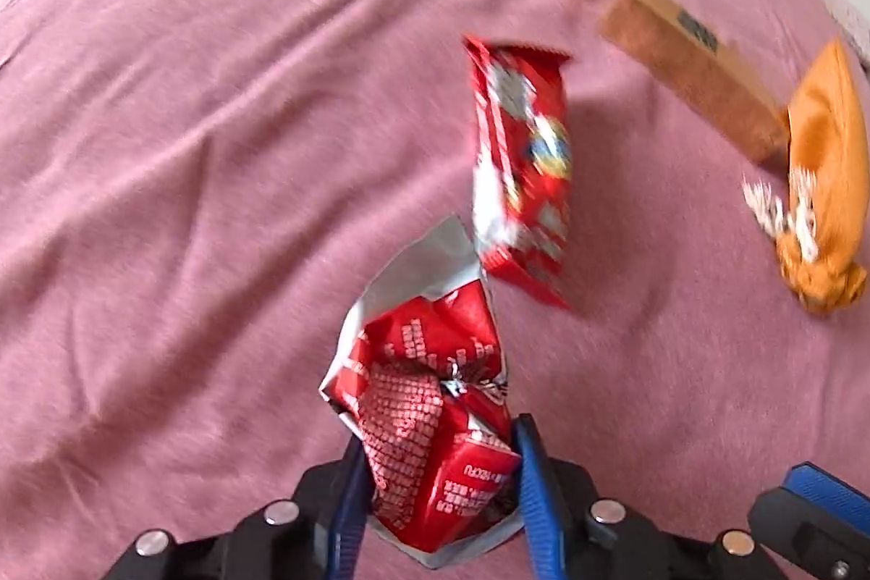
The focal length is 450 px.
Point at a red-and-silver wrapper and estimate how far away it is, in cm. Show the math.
Position in the image: (414, 381)
Endpoints: (341, 419), (506, 377)
Size in pixels = sqrt((506 - 341)^2 + (419 - 377)^2) = 170 px
Actual size: about 4.3 cm
Depth = focal length * actual size / size in pixels = 450 * 4.3 / 170 = 11.4 cm
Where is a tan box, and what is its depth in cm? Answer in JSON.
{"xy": [643, 21], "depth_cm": 18.3}
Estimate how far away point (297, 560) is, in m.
0.07
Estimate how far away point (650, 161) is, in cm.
19.1
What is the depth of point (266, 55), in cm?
16.2
